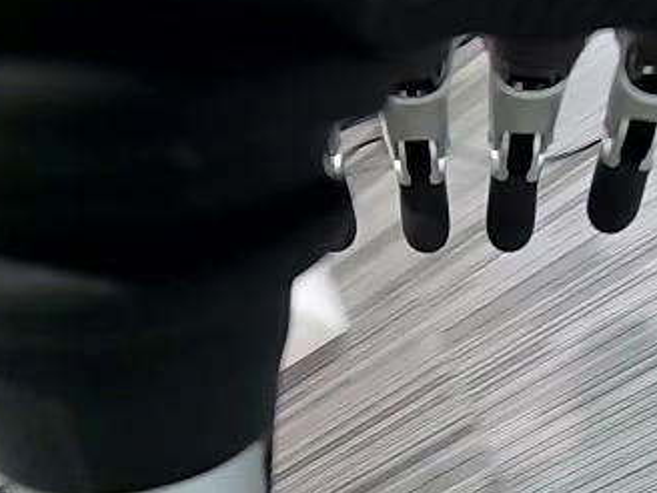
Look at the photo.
* **the spot at pixel column 459, row 467 vs the spot at pixel column 421, row 289 farther:** The spot at pixel column 421, row 289.
* **the spot at pixel column 593, row 421 vs the spot at pixel column 473, row 317 farther:** The spot at pixel column 473, row 317.
* **the spot at pixel column 293, row 397 vs the spot at pixel column 489, row 351 farther:** The spot at pixel column 293, row 397.
* **straight-line distance the spot at pixel column 489, row 351 to the spot at pixel column 421, row 289:** 11.8 cm.
* **the spot at pixel column 587, row 489 range from camera:** 55.6 cm.
